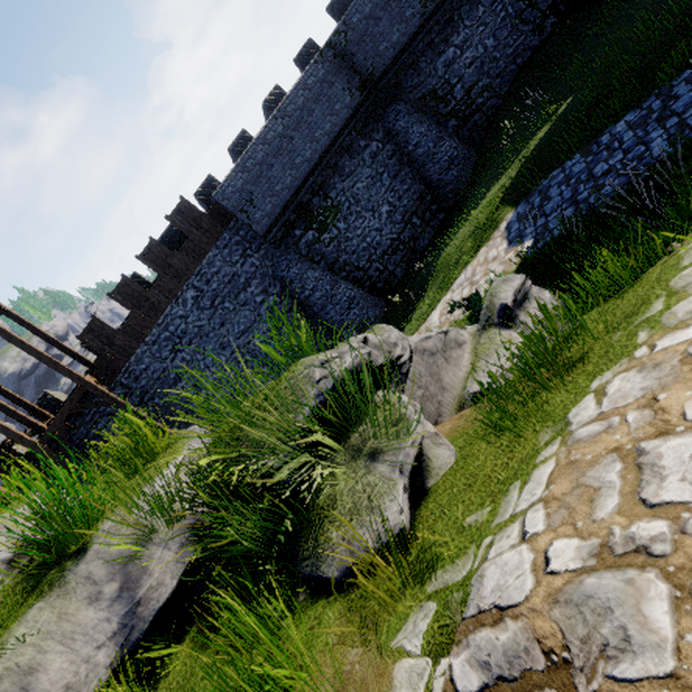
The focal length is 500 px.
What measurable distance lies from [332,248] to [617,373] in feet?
66.6

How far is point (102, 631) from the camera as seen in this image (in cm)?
336

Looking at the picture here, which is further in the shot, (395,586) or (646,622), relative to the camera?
(395,586)

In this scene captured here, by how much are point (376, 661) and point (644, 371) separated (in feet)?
6.59

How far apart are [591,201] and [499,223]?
317cm

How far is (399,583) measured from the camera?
2882 millimetres

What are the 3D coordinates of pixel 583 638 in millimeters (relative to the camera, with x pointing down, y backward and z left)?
(965, -1677, -779)

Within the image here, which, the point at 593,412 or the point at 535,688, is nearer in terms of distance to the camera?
the point at 535,688

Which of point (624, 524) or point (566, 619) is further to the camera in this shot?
point (624, 524)

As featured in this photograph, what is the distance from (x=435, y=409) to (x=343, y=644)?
118 inches

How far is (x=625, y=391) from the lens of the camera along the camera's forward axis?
264cm

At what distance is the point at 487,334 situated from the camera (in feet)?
18.5

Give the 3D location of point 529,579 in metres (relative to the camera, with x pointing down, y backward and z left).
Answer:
(0.89, -1.92, -0.69)

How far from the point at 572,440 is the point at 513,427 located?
3.35 ft

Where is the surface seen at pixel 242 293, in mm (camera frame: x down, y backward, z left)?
(-2244, -21354, 4519)

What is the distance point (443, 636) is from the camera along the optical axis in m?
2.26

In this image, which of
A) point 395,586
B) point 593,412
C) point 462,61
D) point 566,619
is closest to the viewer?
point 566,619

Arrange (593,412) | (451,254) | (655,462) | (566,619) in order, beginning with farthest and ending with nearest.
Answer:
(451,254), (593,412), (655,462), (566,619)

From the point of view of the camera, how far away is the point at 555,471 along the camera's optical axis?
246 cm

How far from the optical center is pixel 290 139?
69.1 feet

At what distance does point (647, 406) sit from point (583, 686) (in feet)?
4.23

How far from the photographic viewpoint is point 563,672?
5.55 ft

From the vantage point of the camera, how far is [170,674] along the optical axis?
3.37 metres
